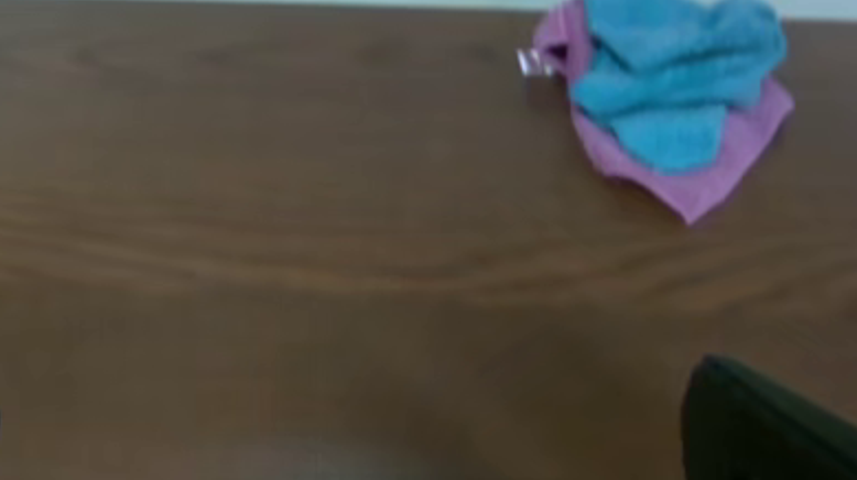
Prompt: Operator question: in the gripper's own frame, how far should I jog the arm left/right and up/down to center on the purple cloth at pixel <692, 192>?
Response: right: 23.1 centimetres / down: 14.6 centimetres

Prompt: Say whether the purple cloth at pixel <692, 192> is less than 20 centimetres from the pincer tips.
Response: no

